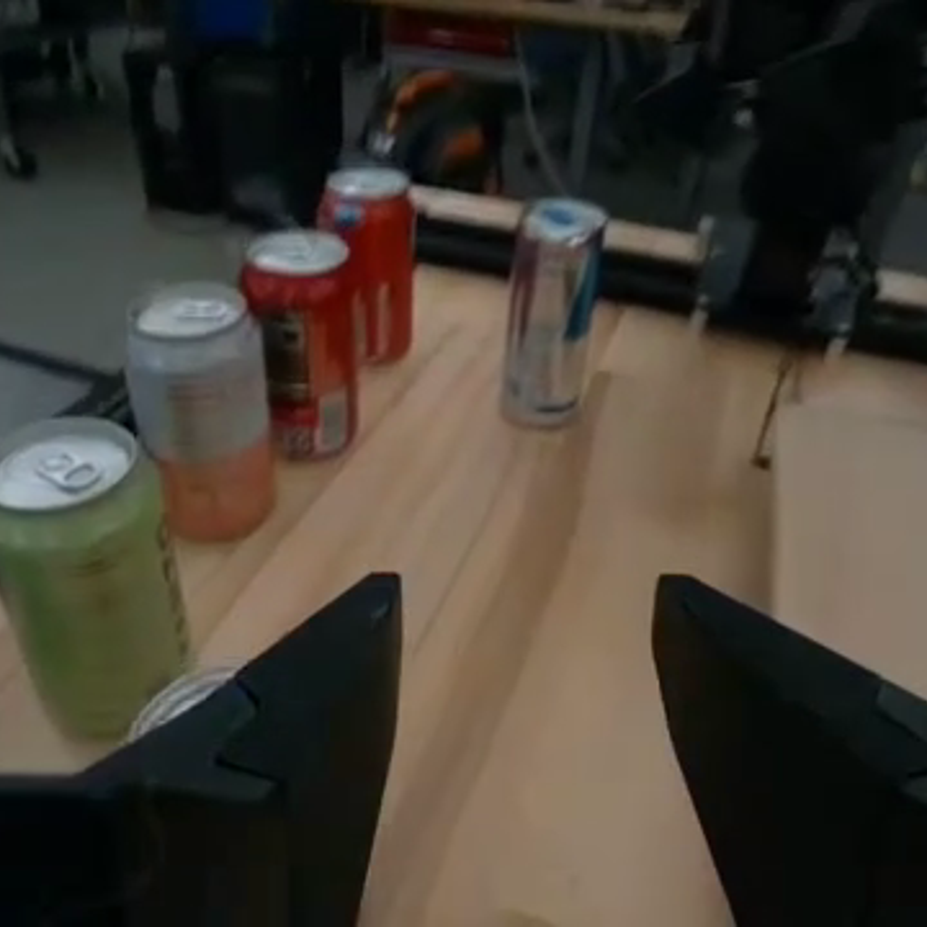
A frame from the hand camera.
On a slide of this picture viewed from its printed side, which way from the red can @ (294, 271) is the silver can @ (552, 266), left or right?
Right
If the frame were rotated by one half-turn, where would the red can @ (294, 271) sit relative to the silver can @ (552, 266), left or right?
Right
